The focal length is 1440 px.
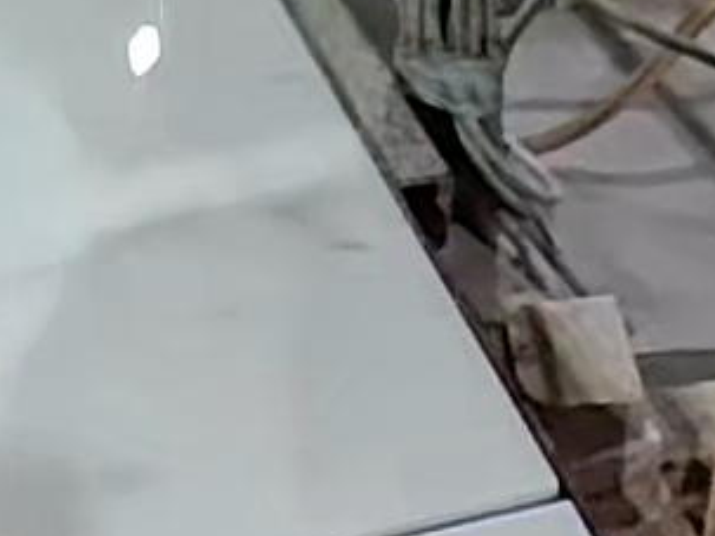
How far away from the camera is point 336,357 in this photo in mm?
722

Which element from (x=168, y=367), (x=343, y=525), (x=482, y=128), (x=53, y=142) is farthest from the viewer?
(x=482, y=128)

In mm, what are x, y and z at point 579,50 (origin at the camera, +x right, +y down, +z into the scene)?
(324, -323, 2202)

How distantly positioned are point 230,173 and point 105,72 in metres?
0.142

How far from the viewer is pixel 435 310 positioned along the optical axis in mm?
748

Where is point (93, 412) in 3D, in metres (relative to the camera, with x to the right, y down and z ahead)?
(-0.131, 0.072, 0.711)

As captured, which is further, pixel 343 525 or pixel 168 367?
pixel 168 367

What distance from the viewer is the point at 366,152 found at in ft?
2.763

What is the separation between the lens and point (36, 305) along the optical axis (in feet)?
2.509

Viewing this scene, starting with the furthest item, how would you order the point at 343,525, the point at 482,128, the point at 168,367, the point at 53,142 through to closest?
the point at 482,128 > the point at 53,142 > the point at 168,367 > the point at 343,525

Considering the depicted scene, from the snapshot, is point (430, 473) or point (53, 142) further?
point (53, 142)

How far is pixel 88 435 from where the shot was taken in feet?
2.300

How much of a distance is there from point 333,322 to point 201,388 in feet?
0.248

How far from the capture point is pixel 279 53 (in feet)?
2.993

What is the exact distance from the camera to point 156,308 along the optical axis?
759mm

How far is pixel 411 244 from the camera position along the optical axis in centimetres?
78.3

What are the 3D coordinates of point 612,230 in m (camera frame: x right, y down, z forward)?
(0.347, -0.054, 2.074)

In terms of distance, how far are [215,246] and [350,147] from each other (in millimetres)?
111

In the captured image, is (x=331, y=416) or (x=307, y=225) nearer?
(x=331, y=416)

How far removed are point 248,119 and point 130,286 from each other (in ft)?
0.478

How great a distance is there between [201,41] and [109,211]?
16.3 cm

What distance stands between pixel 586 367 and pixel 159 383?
0.827 ft

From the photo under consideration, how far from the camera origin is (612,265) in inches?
81.72
